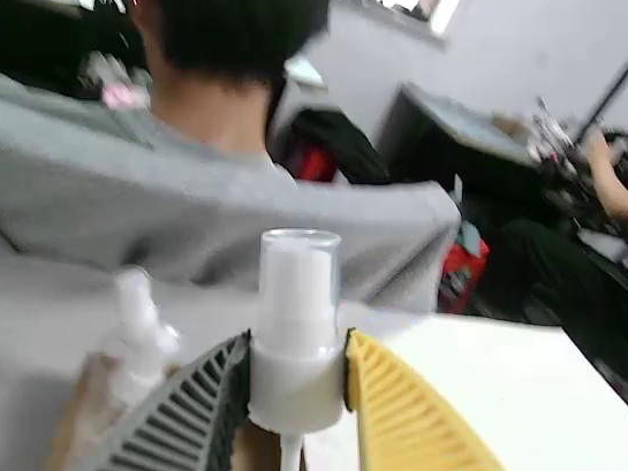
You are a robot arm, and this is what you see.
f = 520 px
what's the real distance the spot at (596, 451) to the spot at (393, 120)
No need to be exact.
Straight line: 85 in.
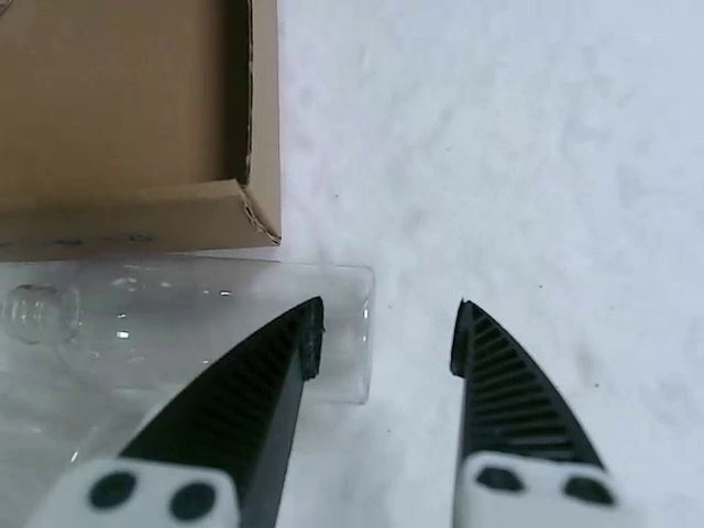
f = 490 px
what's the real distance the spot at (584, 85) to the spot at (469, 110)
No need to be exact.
Straight line: 2 in.
